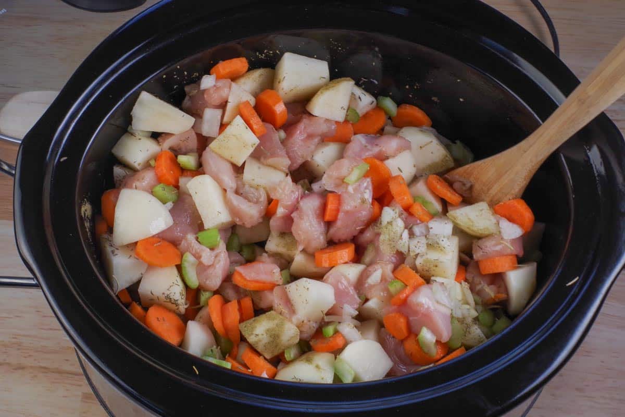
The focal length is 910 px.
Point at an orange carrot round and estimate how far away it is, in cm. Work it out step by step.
Pixel: (157, 253)
Edges: (135, 247), (182, 259)
Apparent span = sqrt((182 - 135)**2 + (259 - 247)**2) = 49 px
Physical span ~ 2.6 cm
Depth = focal length * physical span / apparent span = 910 * 2.6 / 49 = 48.3 cm
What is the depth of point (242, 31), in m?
0.52
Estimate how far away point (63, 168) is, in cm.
48.2
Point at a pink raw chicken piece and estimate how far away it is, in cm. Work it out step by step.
Pixel: (375, 146)
Edges: (345, 149), (410, 144)
Apparent span = sqrt((410 - 345)**2 + (149 - 144)**2) = 65 px
Physical span ~ 3.8 cm
Depth = focal length * physical span / apparent span = 910 * 3.8 / 65 = 53.2 cm
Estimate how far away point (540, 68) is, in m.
0.51
